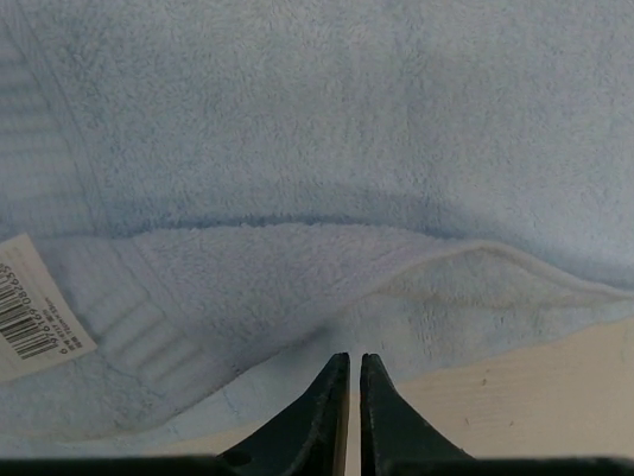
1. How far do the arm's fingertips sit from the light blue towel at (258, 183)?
2.4 in
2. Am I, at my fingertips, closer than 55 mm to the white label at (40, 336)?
no
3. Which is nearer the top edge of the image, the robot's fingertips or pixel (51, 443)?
the robot's fingertips
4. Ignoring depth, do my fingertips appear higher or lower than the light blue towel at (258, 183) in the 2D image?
lower
